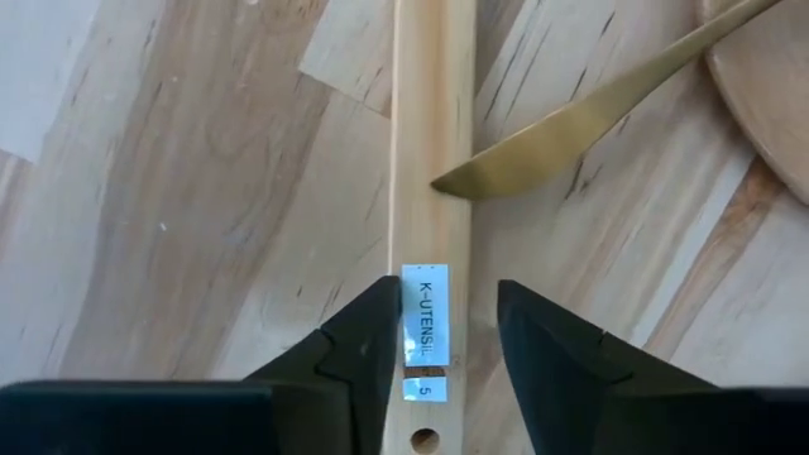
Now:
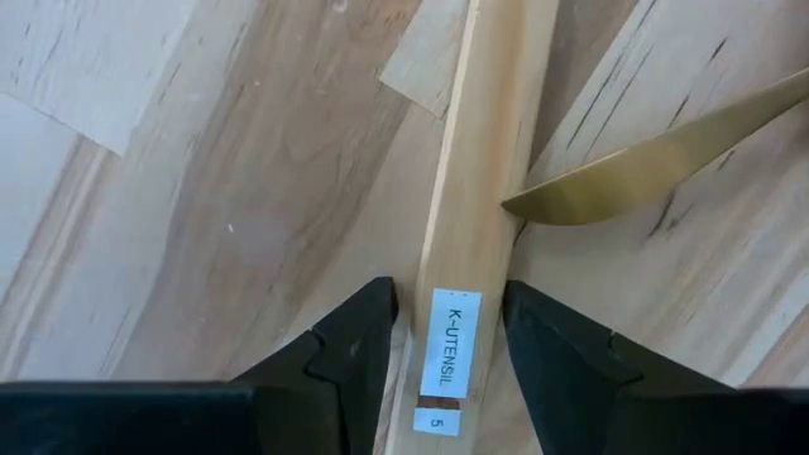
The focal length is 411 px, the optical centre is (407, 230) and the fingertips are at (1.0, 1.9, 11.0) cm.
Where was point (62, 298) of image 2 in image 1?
out of view
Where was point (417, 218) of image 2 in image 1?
[352, 198]
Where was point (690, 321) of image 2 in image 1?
[607, 274]
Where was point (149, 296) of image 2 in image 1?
[86, 300]
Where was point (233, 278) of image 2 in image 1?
[171, 276]
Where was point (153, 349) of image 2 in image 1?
[97, 350]
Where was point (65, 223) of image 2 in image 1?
out of view
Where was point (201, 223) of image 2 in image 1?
[132, 224]
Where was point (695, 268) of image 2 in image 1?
[607, 225]
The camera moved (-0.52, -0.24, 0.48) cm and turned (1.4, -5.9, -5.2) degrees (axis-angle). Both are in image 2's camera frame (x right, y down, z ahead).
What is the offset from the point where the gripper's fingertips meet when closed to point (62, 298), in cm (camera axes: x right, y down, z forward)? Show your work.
Match in image 1: out of view, so can't triangulate
Depth by eye ≈ 9.4 cm
Right of the camera = (x − centre x) × depth / focal length = (62 − 407) × 9.4 / 411 = -7.9 cm
Down from the camera = (y − centre y) × depth / focal length = (298 − 230) × 9.4 / 411 = 1.6 cm
Offset = (right, down, depth) − fingertips = (-7.9, 1.6, 9.4) − (1.0, 1.9, 11.0) = (-8.9, -0.3, -1.6) cm
Between the fingers? no
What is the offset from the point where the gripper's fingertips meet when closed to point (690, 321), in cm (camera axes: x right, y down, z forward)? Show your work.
Match in image 1: (607, 274)
Lens distortion: small, but the point shifts too little to triangulate reliably
Depth by eye ≈ 9.7 cm
Right of the camera = (x − centre x) × depth / focal length = (690 − 407) × 9.7 / 411 = 6.7 cm
Down from the camera = (y − centre y) × depth / focal length = (321 − 230) × 9.7 / 411 = 2.1 cm
Offset = (right, down, depth) − fingertips = (6.7, 2.1, 9.7) − (1.0, 1.9, 11.0) = (5.7, 0.2, -1.3) cm
Between the fingers? no
